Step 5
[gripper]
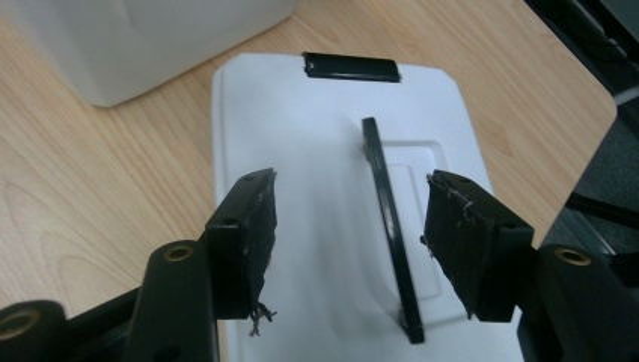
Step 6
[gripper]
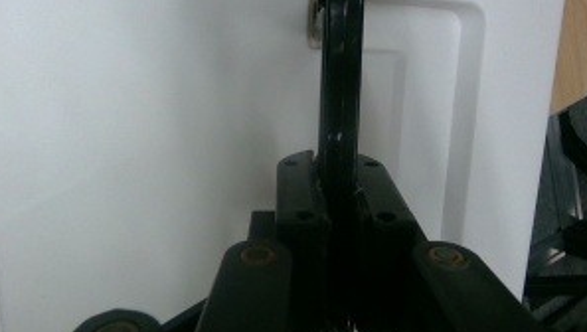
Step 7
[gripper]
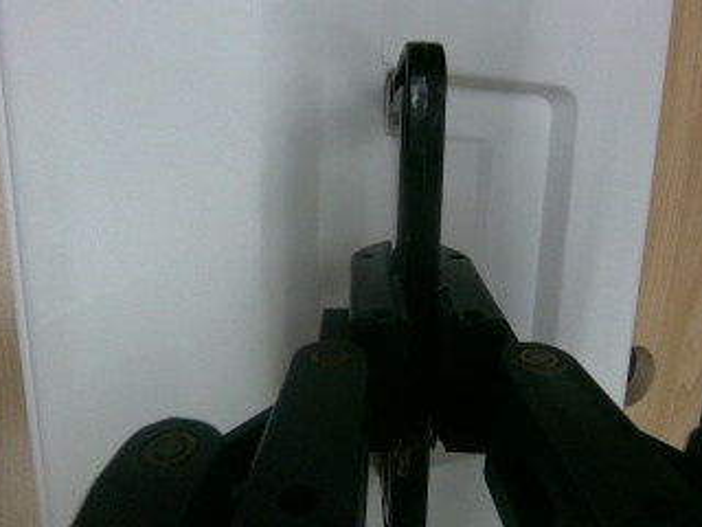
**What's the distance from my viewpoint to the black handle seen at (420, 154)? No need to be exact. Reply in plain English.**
The depth of the black handle seen at (420, 154) is 8 cm.

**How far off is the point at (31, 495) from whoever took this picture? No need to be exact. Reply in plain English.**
The point at (31, 495) has a depth from the camera of 25 cm.

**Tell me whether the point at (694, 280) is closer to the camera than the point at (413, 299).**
No

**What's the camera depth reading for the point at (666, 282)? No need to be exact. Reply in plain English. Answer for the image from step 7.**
The distance between the camera and the point at (666, 282) comes out to 35 cm.

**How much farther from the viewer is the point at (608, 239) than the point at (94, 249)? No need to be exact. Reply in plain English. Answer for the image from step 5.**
The point at (608, 239) is farther from the camera than the point at (94, 249) by 101 cm.

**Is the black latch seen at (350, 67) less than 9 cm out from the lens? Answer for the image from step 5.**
No

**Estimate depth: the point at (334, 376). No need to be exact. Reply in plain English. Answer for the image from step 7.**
The point at (334, 376) lies at roughly 7 cm from the camera.

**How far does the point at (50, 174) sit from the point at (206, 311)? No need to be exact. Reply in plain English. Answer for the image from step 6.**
The straight-line distance between the point at (206, 311) and the point at (50, 174) is 17 cm.

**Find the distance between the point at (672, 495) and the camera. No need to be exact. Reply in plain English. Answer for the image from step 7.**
Seen from the camera, the point at (672, 495) lies at a depth of 5 cm.

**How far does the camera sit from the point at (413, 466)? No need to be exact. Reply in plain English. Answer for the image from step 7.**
From the lens, the point at (413, 466) is about 9 cm away.

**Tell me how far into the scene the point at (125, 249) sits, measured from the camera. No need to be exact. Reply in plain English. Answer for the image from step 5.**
From where the picture was taken, the point at (125, 249) is about 17 cm away.

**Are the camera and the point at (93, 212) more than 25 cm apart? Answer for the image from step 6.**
No

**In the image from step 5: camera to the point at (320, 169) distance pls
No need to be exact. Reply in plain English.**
The point at (320, 169) sits 19 cm from the camera.

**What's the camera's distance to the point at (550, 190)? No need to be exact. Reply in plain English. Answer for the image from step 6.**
The point at (550, 190) appears at a camera distance of 129 cm.

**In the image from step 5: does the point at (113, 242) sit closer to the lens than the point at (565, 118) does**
Yes

